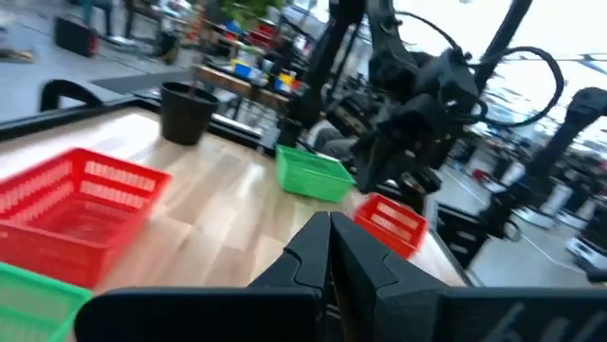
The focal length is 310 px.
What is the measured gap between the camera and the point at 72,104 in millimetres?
591

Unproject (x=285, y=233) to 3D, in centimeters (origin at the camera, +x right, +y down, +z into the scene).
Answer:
(-3.1, 9.3, 48.2)

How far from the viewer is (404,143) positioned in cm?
40.7

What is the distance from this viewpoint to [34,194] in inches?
12.20

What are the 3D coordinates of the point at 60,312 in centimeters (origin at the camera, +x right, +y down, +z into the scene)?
(-17.4, 9.8, 21.5)

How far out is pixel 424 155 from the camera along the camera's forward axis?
40.0 centimetres

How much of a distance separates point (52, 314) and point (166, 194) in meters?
0.252

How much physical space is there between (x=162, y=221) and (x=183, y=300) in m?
0.404

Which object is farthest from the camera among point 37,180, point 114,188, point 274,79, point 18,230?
point 274,79

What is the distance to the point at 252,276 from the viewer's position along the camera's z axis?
0.367 metres

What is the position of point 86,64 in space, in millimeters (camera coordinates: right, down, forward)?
(-2486, -1242, 3451)

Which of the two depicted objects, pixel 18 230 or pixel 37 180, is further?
pixel 37 180

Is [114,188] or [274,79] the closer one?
[114,188]

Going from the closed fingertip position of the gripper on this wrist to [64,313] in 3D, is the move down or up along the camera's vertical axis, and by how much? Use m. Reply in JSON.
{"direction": "down", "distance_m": 0.080}

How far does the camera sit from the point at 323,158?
700mm

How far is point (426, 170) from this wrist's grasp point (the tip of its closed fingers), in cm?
32.0

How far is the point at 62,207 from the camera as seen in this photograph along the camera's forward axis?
1.139ft

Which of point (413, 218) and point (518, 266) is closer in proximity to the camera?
point (413, 218)

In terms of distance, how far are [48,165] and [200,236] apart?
17.9cm

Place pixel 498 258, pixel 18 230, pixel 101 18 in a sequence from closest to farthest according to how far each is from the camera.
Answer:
pixel 18 230 < pixel 498 258 < pixel 101 18

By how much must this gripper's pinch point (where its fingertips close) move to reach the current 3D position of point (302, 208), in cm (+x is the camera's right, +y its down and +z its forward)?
(-1.7, 4.6, 46.8)

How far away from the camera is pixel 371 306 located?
6.2 centimetres

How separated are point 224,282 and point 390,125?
28.4 centimetres

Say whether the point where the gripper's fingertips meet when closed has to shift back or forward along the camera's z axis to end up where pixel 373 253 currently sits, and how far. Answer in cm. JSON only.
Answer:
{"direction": "back", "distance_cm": 3.7}

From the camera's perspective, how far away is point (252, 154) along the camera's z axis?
744 mm

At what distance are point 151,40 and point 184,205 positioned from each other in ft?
17.026

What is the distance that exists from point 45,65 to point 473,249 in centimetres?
390.3
